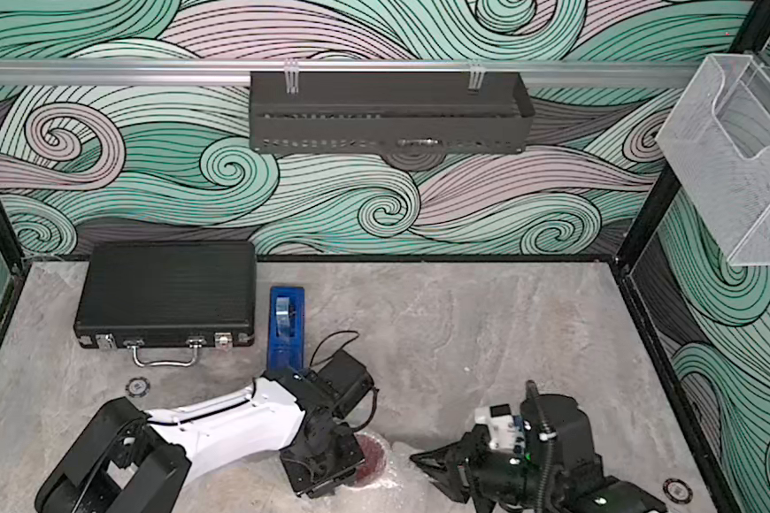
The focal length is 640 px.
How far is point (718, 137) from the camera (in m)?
0.856
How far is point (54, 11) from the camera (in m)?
0.929
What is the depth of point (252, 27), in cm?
95.4
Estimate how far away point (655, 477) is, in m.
0.938
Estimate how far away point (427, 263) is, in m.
1.246
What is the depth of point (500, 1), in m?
0.906
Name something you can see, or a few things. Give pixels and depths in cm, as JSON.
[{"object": "black carrying case", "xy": [207, 299], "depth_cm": 110.1}]
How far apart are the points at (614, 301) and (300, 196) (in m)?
0.609
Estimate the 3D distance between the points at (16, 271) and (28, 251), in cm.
4.5
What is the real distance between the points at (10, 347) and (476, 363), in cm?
79.7
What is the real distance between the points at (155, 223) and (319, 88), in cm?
43.6
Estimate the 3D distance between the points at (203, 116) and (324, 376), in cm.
52.8
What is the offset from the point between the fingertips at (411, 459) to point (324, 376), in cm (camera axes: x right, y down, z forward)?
-11.2, -11.0, -5.2
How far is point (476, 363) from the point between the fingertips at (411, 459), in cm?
32.6
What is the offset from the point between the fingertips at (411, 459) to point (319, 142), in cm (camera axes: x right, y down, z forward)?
-10.5, -46.2, 23.5
